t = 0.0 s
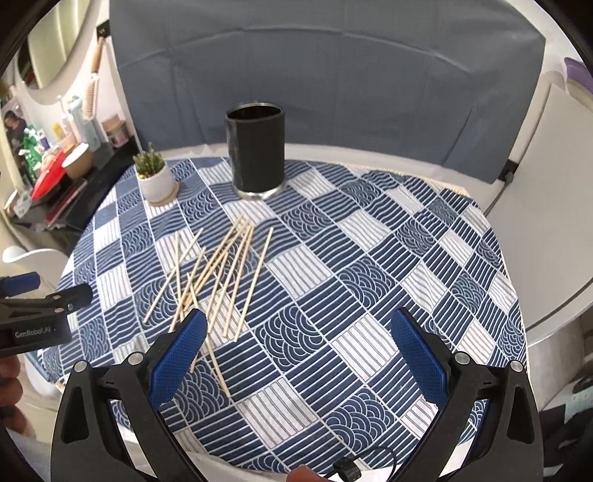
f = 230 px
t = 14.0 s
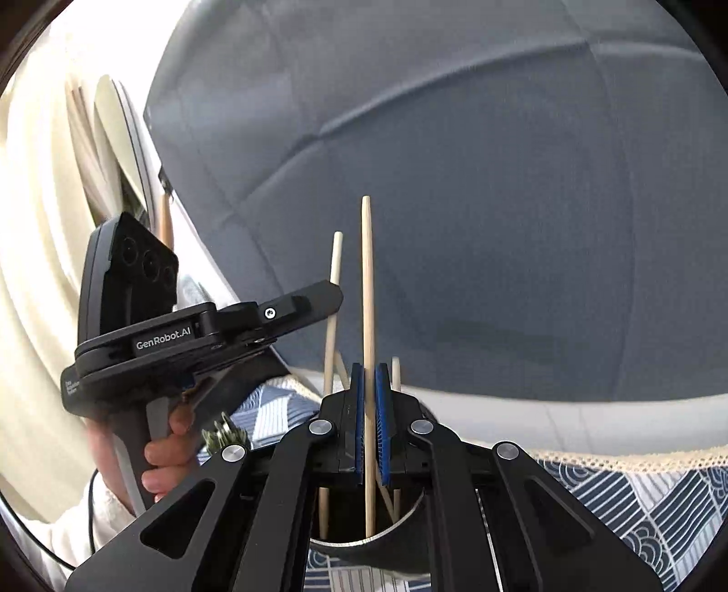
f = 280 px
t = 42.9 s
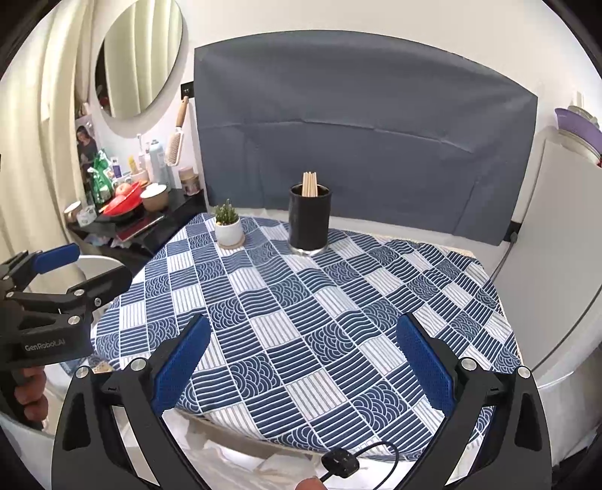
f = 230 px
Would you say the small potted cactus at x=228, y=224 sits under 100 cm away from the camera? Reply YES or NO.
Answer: YES
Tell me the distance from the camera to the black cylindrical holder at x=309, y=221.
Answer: 56.5 cm
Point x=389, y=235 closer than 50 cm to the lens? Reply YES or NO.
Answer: NO
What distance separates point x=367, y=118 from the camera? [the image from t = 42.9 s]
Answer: 56.3 cm
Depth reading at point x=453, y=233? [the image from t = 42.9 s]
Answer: 70.1 cm
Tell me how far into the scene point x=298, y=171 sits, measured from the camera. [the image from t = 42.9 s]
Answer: 70.7 cm
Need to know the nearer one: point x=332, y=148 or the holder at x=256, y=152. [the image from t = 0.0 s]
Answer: the holder at x=256, y=152
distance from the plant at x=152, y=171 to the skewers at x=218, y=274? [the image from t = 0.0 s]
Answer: 26.4 cm
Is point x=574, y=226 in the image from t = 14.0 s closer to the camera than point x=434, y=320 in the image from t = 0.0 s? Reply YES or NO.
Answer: YES
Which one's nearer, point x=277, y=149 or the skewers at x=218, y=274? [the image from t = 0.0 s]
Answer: the skewers at x=218, y=274
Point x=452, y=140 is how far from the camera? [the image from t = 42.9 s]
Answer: 52.4 cm
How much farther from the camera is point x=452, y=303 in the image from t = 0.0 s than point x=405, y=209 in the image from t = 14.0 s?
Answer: 11.0 cm
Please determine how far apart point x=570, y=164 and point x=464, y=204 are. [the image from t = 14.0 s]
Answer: 8.0 cm
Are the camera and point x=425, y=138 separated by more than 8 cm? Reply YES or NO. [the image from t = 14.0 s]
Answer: YES
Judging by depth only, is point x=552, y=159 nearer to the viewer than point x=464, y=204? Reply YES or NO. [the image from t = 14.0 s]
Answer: YES
